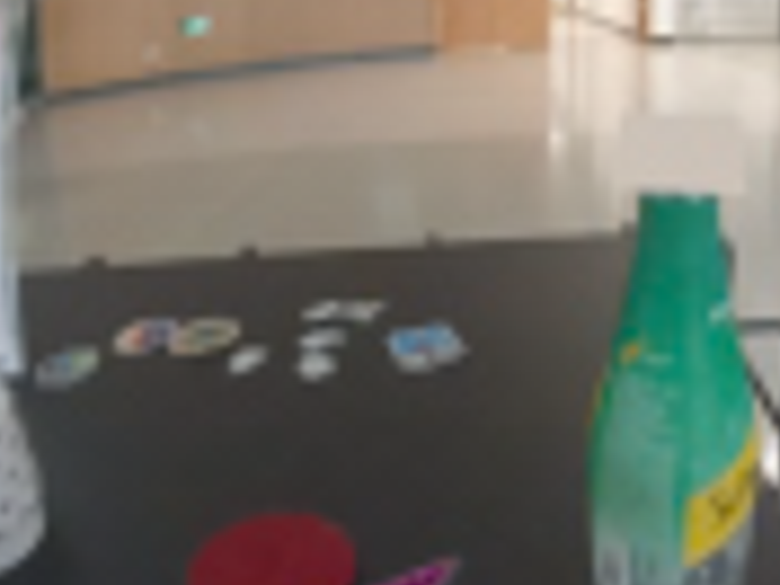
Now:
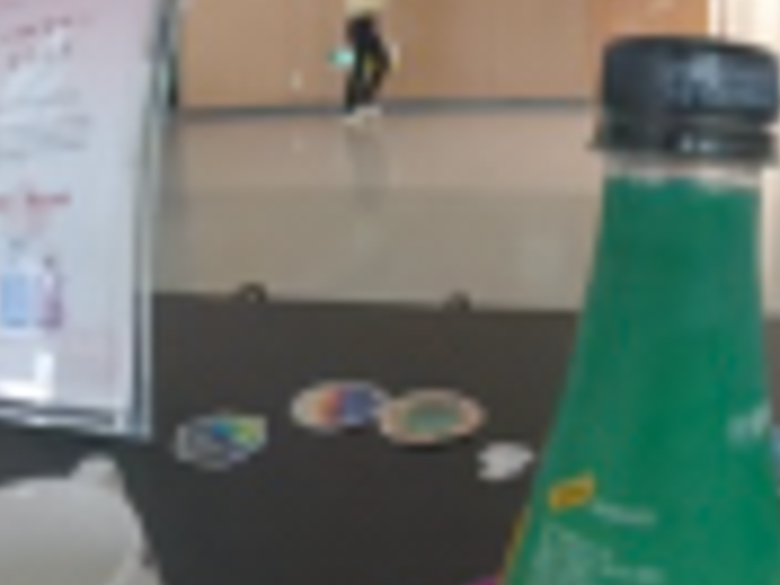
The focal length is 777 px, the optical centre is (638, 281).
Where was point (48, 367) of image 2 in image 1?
out of view
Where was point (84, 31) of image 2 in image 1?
out of view
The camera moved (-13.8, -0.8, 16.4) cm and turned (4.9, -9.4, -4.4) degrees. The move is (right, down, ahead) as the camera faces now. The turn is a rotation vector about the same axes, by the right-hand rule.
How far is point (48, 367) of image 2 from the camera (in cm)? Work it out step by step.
Same point in image 1: out of view, so can't triangulate
Depth: about 37.8 cm
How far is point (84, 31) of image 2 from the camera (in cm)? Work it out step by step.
Same point in image 1: out of view, so can't triangulate
Depth: about 39.2 cm
